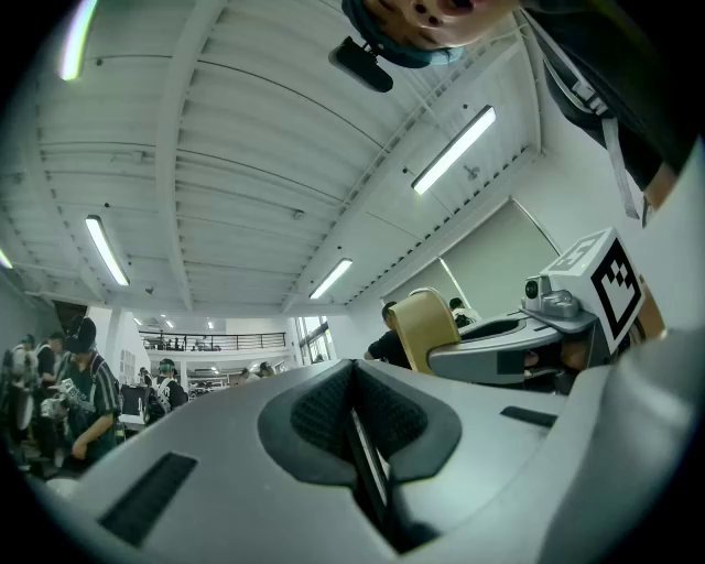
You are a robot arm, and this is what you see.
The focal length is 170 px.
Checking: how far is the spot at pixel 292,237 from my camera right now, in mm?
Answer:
2394 mm or so.
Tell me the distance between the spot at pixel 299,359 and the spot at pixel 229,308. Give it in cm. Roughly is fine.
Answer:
They're about 214 cm apart.
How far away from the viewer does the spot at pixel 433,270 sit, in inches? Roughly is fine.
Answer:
Estimated at 135 in.
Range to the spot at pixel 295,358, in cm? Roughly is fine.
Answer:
402 cm, roughly.
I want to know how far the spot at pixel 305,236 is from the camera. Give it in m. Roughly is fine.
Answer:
It's 2.49 m away.
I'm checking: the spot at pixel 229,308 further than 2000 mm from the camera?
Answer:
yes
